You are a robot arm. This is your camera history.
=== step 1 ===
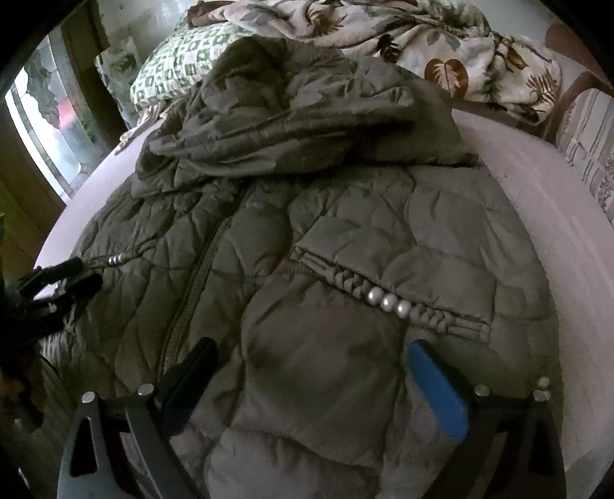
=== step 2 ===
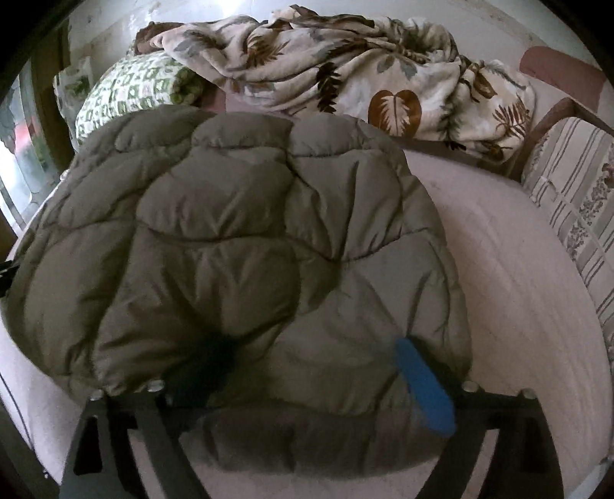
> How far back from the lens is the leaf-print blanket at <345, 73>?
Approximately 382 mm
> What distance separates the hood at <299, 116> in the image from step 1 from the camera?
Approximately 176 mm
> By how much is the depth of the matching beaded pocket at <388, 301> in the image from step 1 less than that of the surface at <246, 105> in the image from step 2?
314 mm
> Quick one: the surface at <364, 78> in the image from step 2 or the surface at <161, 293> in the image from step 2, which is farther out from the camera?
The surface at <364, 78> in the image from step 2
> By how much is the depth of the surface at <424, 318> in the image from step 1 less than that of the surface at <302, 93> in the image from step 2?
292 mm
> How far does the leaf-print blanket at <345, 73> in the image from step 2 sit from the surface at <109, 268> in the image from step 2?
Approximately 504 mm
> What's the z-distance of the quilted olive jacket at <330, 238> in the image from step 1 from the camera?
Approximately 155 mm
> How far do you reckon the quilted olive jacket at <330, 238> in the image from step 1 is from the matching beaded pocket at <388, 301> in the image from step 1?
Approximately 56 mm
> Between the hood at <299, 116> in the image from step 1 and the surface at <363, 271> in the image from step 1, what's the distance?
Approximately 138 mm
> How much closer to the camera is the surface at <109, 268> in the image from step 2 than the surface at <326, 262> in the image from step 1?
55 mm
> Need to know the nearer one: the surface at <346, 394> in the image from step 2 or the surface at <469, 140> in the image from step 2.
The surface at <346, 394> in the image from step 2
